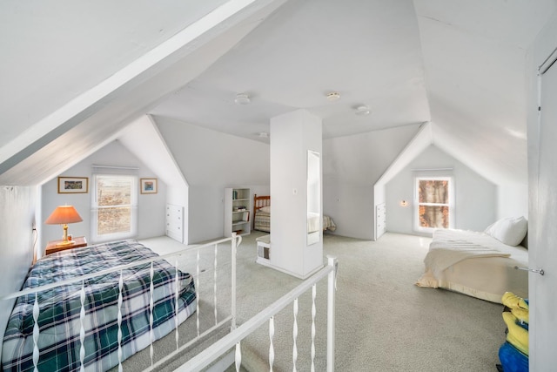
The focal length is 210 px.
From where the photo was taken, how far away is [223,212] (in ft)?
17.5

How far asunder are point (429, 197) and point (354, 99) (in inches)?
169

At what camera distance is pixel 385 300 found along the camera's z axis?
244 centimetres

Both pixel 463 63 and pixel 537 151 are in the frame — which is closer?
pixel 537 151

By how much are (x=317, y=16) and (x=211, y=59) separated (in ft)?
2.47

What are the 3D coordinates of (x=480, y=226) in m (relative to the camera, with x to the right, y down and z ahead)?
(4.62, 0.93, 4.80)

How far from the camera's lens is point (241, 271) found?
322 cm

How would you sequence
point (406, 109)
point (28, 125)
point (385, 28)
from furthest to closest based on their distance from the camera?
point (406, 109) → point (385, 28) → point (28, 125)

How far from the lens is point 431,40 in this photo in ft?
4.70

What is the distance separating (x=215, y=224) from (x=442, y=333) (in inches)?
176

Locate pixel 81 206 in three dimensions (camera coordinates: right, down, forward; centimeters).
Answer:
(-392, 42, 419)

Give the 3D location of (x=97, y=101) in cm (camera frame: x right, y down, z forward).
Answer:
(-64, -30, 74)

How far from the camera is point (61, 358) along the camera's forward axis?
1.38 meters

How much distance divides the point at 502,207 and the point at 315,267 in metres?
4.18

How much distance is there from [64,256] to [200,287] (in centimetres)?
157

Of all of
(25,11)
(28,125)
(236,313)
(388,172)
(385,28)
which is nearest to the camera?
(25,11)

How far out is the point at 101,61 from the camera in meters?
0.66

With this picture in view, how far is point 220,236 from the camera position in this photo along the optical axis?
5.30 meters

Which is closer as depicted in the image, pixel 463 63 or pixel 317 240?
pixel 463 63

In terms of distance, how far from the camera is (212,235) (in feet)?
16.9

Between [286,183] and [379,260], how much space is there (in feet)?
7.44

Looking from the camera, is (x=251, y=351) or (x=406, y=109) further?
(x=406, y=109)

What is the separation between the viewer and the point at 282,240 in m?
3.17
